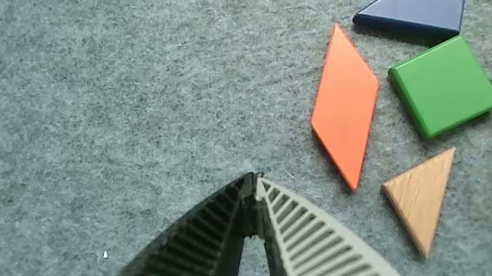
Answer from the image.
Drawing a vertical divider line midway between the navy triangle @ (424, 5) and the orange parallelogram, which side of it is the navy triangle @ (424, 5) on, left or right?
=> right
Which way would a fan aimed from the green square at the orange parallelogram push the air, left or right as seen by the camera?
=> left
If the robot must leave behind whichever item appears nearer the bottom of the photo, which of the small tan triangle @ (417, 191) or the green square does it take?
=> the green square
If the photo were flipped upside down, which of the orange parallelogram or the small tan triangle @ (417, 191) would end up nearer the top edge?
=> the small tan triangle
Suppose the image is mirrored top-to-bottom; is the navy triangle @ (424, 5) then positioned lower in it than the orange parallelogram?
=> yes
